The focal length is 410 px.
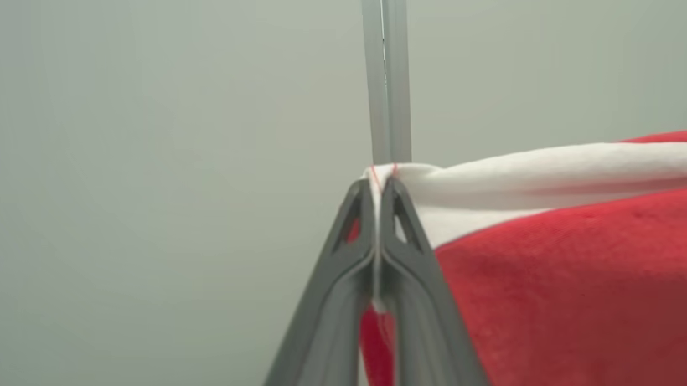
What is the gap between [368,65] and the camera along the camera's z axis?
55.8cm

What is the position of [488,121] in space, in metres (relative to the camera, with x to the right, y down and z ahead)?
(0.229, -0.112, 0.623)

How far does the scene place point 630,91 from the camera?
0.670 metres

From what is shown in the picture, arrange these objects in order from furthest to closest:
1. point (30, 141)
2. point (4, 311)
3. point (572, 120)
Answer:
point (572, 120), point (4, 311), point (30, 141)

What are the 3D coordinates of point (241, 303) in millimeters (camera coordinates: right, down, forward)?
(-146, 160, 612)

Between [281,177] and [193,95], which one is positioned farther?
[281,177]

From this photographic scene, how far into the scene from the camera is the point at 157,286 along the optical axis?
57.4 centimetres

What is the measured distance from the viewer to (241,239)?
58.4 cm

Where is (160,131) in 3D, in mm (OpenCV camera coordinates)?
(-228, -79, 518)

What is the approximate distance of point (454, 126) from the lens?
615 mm

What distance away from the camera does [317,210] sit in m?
0.596

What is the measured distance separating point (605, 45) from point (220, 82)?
616mm

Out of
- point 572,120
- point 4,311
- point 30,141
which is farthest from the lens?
point 572,120

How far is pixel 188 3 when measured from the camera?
48.2 cm

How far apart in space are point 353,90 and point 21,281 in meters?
0.492

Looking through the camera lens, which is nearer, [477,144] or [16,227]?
[16,227]

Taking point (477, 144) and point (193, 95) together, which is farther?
point (477, 144)

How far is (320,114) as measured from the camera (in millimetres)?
561

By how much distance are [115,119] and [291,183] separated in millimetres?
231

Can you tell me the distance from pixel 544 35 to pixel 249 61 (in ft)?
1.500

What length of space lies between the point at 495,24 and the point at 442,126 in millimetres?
174

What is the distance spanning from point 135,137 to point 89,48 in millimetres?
114

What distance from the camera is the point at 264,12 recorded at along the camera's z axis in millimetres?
506
